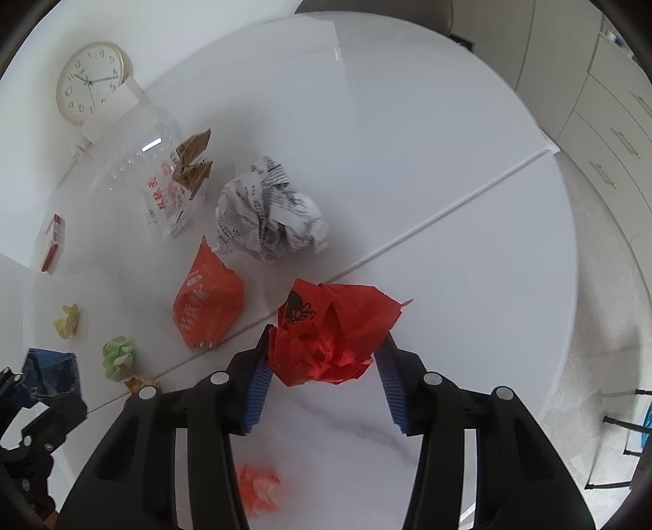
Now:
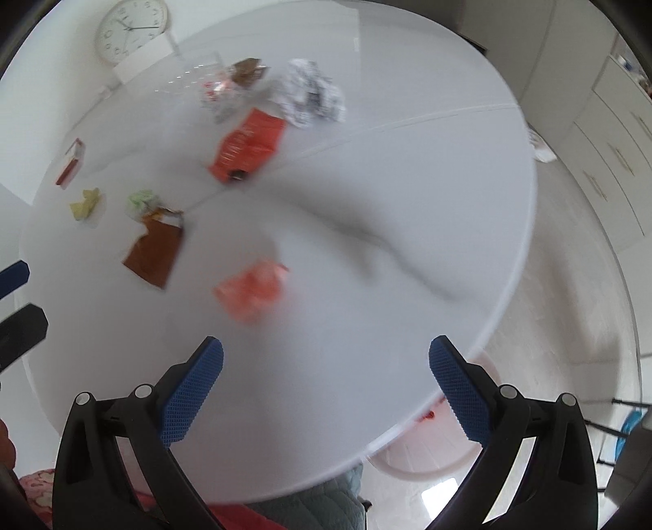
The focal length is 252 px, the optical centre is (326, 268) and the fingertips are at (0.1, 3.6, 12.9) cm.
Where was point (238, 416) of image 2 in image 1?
out of view
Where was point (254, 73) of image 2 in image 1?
[199, 170]
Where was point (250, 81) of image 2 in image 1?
[197, 182]
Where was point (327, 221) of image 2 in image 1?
[323, 418]
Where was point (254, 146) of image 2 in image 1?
[213, 308]
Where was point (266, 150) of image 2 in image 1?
[230, 312]
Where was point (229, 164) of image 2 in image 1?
[189, 336]
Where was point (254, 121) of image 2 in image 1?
[205, 271]
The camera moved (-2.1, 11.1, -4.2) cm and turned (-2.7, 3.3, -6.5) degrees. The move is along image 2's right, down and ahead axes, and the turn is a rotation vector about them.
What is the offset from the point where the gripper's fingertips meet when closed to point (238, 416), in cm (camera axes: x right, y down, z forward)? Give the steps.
Same point in image 1: out of view, so can't triangulate
Depth: about 13.8 cm
Right of the camera: about -5.8 cm
Down from the camera: about 9.8 cm
Offset = (right, down, depth) - fingertips = (-5.8, 9.8, 13.8) - (0.1, 3.6, 12.9) = (-5.9, 6.2, 0.9) cm
Between the fingers? no
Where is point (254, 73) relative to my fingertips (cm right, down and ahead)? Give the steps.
Same point in image 1: (199, 170)
Lens distortion: too large to triangulate
Depth: about 18.8 cm
Right of the camera: about -7.2 cm
Down from the camera: about -19.5 cm
Offset = (right, down, depth) - fingertips = (-7.2, -19.5, 18.8) - (0.1, 3.6, 12.9) = (-7.3, -23.1, 5.9) cm
Between the fingers? no
